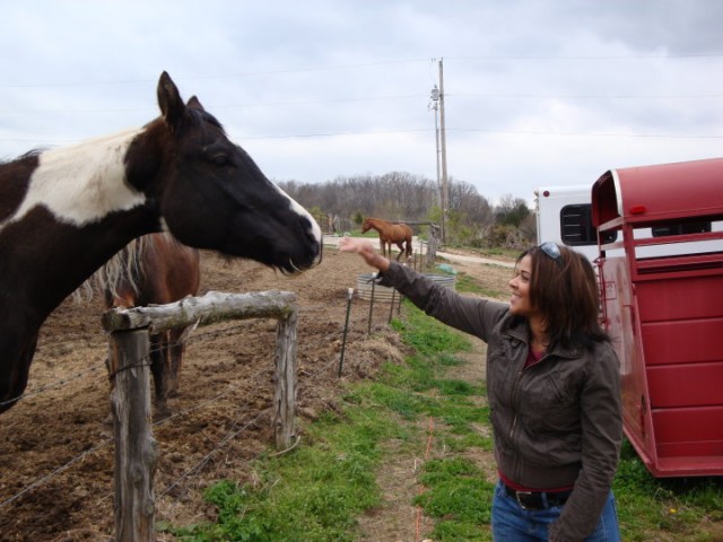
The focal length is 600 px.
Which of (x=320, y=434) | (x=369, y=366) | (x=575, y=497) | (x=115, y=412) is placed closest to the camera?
(x=575, y=497)

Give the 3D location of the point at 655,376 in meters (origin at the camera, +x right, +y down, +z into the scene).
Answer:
(2.14, 0.77, 4.36)

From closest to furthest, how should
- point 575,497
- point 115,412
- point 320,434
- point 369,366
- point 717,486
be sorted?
point 575,497
point 115,412
point 717,486
point 320,434
point 369,366

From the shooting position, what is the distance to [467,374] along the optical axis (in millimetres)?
8562

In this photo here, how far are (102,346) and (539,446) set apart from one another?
775cm

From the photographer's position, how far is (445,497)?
4.38 metres

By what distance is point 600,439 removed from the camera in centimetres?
203

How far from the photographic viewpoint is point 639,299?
445 cm

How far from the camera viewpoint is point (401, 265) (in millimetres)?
2637

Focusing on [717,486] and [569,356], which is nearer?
[569,356]

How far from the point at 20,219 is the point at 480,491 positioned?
3.56m

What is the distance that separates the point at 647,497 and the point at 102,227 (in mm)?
4104

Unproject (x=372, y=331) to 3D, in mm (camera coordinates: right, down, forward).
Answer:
(168, 948, 9414)

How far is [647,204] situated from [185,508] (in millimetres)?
3785

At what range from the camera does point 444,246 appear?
101 ft

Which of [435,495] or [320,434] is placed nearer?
[435,495]

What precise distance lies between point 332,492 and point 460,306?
2144mm

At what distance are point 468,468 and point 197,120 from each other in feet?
11.8

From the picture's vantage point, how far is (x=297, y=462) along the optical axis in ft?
15.3

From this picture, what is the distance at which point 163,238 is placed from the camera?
19.1 ft

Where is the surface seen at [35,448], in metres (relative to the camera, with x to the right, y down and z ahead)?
(-2.47, 1.35, 4.55)

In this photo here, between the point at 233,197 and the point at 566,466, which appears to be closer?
the point at 566,466

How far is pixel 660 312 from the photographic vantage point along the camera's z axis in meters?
4.42
